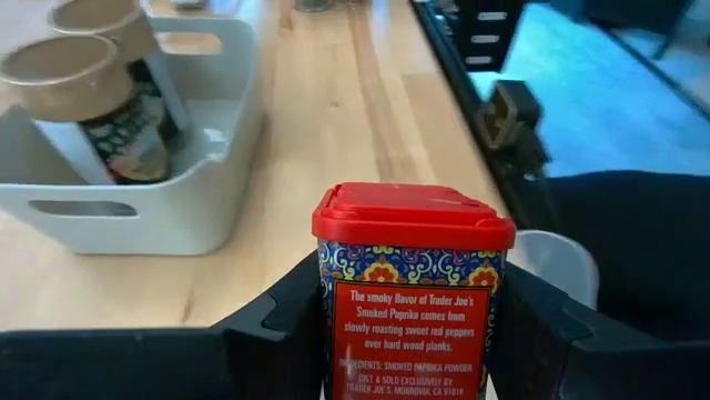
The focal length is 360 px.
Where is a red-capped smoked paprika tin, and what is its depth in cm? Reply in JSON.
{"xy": [415, 240], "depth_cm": 7.0}
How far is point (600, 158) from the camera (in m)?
1.319
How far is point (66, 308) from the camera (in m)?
0.227
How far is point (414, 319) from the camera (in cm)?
7.3
